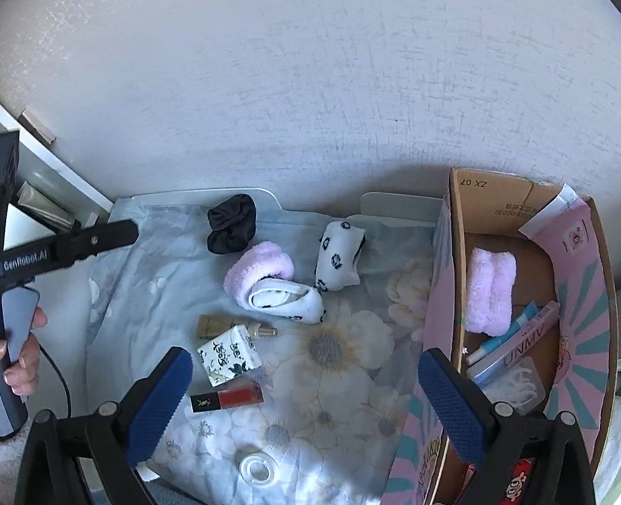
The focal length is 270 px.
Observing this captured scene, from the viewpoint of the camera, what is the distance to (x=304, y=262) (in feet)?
1.19

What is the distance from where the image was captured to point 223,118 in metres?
0.26

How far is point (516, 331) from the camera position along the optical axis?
0.800 ft

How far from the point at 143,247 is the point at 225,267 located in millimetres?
167

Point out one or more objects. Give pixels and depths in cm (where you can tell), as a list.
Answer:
- gold tube [212, 327]: 32.1 cm
- pink fluffy band [259, 267]
- tape roll [257, 468]
- black scrunchie [231, 223]: 35.8 cm
- small patterned box [230, 356]: 27.0 cm
- red lip gloss [228, 400]: 25.3 cm

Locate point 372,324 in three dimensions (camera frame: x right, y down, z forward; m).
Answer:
(0.072, 0.081, 0.297)

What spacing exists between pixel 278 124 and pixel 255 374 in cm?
27.5

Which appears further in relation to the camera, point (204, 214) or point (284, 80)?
point (204, 214)

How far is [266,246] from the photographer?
0.32 meters

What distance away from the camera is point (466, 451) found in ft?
0.19

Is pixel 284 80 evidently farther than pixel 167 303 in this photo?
No

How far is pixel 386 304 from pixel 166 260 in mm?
324

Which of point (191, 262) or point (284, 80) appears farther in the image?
point (191, 262)

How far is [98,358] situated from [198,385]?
21.9 cm

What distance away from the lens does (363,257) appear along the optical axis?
0.34m

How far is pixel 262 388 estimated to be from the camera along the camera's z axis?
0.893 feet

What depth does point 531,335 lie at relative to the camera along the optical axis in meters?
0.23

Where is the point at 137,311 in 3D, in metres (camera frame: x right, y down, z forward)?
(-0.261, 0.085, 0.343)
